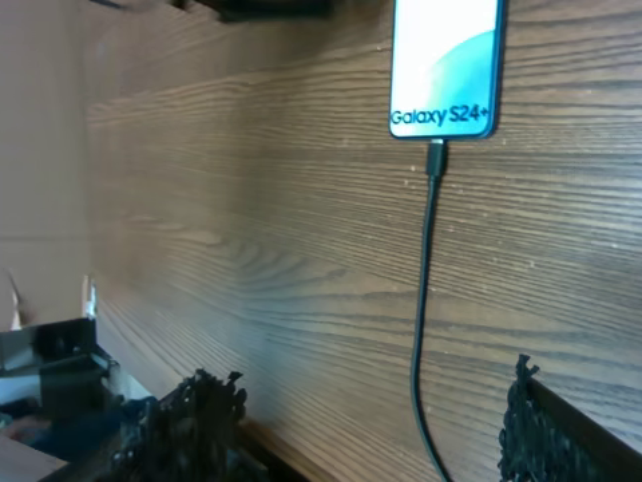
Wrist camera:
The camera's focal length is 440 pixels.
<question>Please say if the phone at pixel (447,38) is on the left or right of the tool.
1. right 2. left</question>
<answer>1</answer>
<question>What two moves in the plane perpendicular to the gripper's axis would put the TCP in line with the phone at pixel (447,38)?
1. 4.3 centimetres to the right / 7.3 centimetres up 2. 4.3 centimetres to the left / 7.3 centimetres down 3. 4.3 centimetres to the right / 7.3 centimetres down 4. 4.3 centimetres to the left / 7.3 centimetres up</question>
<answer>1</answer>
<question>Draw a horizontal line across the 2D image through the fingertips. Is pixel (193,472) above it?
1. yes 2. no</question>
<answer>2</answer>
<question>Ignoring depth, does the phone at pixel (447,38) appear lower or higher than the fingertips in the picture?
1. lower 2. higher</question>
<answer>2</answer>
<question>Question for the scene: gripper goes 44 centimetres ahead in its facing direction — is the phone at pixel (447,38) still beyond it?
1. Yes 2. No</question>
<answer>2</answer>
